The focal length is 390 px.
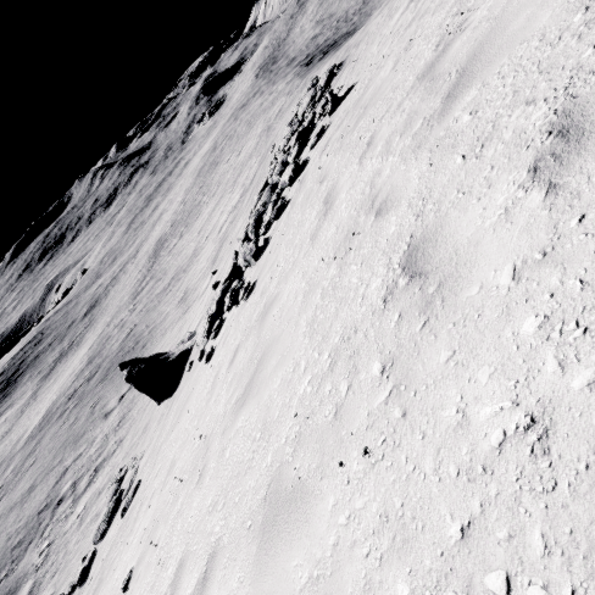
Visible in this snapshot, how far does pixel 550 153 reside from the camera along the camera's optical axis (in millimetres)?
2175

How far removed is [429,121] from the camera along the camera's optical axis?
422cm

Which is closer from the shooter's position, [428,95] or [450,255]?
[450,255]

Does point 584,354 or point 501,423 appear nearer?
point 584,354

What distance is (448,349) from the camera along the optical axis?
2094 millimetres

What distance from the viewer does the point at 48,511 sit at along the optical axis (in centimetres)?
1896

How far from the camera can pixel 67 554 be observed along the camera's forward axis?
14515mm

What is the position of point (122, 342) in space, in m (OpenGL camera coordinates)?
(-12.79, -3.33, -28.72)

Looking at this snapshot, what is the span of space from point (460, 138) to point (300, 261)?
11.1 feet

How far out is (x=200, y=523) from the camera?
4.40m

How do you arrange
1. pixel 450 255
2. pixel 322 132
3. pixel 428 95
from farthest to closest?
pixel 322 132 → pixel 428 95 → pixel 450 255

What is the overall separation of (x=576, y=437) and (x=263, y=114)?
154ft

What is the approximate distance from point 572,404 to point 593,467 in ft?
0.76

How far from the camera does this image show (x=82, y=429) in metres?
22.7

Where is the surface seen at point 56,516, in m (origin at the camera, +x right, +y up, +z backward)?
(-11.24, -10.26, -17.93)

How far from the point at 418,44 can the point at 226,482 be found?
7.71 meters

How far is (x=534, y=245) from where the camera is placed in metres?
1.92

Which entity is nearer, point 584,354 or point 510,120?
point 584,354

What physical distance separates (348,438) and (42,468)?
27.0m

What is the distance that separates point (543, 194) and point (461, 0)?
233 inches

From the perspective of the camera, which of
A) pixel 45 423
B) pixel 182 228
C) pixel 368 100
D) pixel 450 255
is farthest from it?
pixel 182 228

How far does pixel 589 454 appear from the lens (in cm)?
122

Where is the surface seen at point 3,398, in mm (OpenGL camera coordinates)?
(-38010, -13122, -50621)
